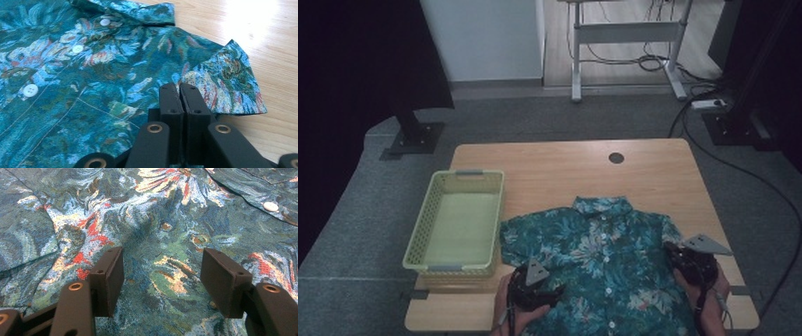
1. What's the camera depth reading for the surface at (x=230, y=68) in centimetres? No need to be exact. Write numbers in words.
Sixteen centimetres.
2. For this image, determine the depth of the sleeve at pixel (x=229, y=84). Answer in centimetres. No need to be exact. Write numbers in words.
Sixteen centimetres.
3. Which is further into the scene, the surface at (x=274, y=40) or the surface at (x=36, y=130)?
The surface at (x=274, y=40).
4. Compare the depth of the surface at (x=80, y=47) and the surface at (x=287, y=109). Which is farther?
The surface at (x=80, y=47).
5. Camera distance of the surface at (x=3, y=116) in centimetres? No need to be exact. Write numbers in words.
Seventeen centimetres.
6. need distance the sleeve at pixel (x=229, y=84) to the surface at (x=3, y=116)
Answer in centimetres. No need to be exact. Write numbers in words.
Twenty centimetres.
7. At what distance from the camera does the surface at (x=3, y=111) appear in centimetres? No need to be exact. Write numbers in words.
Seventeen centimetres.
